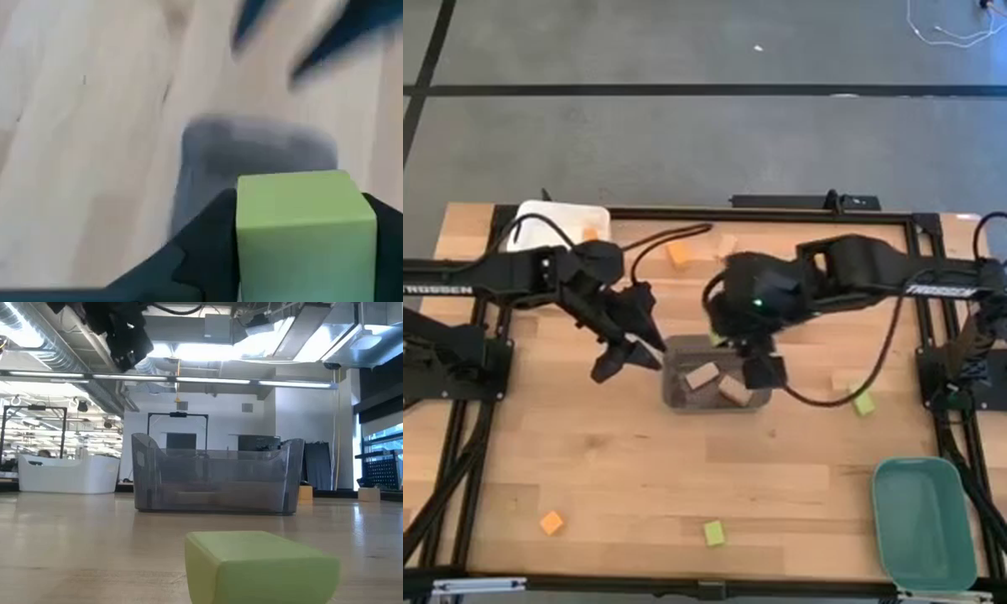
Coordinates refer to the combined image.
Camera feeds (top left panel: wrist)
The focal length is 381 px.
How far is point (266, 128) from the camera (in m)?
0.360
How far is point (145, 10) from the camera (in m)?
0.440
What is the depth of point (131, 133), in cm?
40.4
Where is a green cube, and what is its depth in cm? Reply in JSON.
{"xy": [304, 242], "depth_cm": 8.0}
